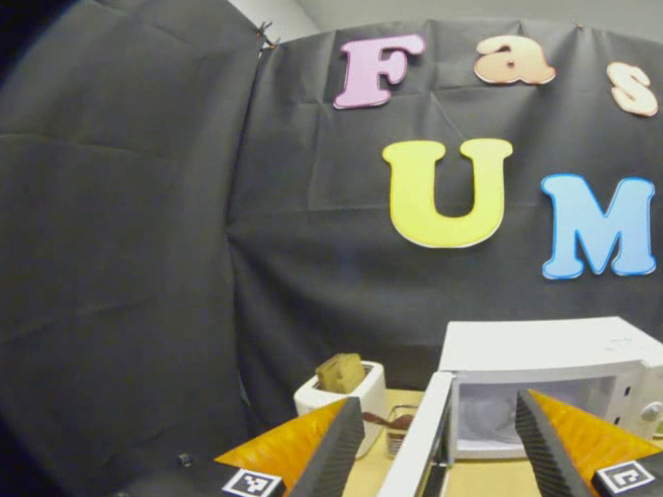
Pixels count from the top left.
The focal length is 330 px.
Find the distance between the spot at <346, 389> and the camera. (in centimeters)
56.6
How much distance lies between the spot at <275, 46> and the spot at <431, 297>, point to point (centimeters)?
120.4
Work out how far the spot at <346, 389> is from the spot at <381, 303>. (in centimeters)
31.1
